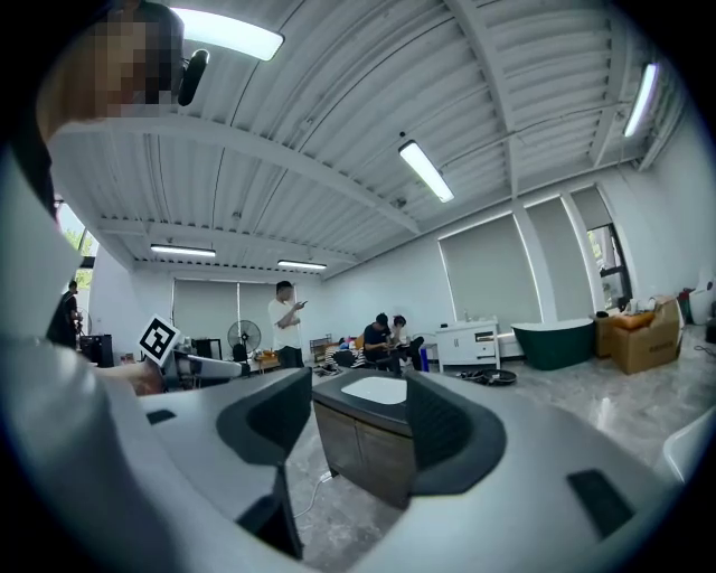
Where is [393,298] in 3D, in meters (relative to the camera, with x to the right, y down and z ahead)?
(0.808, 0.270, 4.158)

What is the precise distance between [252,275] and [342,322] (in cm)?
311.8

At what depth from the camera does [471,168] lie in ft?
6.210

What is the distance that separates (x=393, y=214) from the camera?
2683mm

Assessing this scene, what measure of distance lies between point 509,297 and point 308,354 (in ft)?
18.099

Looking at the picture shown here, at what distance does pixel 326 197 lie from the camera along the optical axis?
2301 mm

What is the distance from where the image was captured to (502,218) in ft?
8.310

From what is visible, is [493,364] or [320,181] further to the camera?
[493,364]

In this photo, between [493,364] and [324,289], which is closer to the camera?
[493,364]

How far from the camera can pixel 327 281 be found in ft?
19.687

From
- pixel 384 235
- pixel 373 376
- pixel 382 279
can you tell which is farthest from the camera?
pixel 382 279

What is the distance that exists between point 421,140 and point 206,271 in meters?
5.358

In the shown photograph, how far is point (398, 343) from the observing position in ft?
9.668

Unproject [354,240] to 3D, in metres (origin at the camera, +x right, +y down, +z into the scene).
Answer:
(-0.157, -1.098, 3.815)

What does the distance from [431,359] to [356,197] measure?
332.2 centimetres

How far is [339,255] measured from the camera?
429.2 centimetres

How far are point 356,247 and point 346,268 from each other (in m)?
1.021

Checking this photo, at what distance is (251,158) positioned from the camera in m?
1.388

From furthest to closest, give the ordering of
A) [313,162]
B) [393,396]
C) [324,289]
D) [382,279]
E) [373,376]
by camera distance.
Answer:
[324,289] > [382,279] > [313,162] > [373,376] > [393,396]

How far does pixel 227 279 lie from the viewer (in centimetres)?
396.5

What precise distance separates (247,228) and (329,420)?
10.394 feet

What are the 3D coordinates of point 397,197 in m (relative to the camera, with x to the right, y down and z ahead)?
(0.487, -1.190, 2.051)
